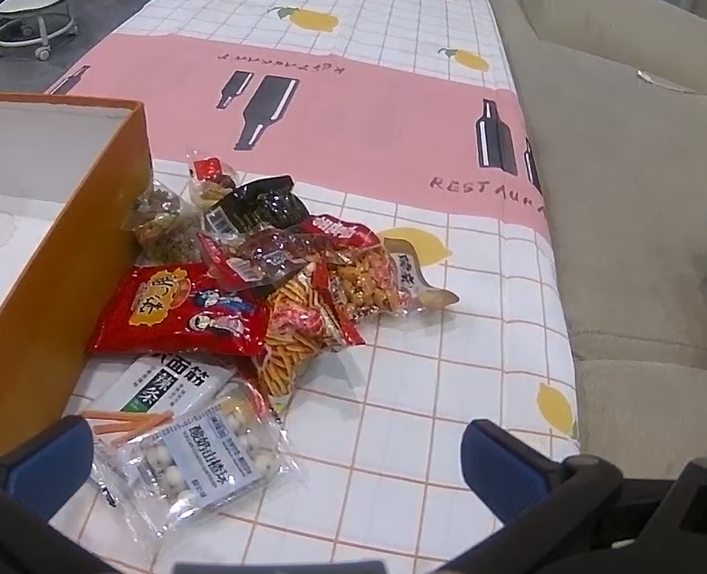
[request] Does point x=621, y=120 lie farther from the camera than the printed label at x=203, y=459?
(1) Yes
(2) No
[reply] (1)
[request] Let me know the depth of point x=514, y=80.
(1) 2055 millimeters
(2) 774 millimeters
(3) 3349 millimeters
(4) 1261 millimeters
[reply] (2)
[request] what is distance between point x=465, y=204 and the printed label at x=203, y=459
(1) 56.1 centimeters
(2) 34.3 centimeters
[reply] (2)
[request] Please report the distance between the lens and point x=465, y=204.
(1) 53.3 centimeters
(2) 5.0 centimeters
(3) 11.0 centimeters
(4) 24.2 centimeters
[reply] (1)
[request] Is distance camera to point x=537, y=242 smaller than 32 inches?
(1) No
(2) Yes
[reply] (2)
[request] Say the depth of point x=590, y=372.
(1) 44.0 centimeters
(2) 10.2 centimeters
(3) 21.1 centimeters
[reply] (1)
